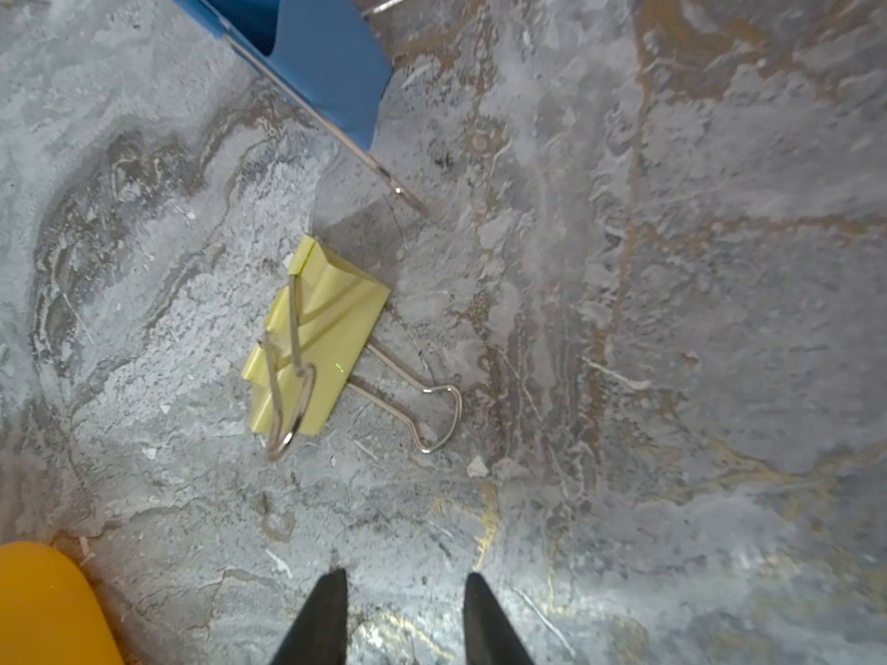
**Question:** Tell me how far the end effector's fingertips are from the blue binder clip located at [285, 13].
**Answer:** 0.118 m

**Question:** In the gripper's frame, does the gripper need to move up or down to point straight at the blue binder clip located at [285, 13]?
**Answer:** up

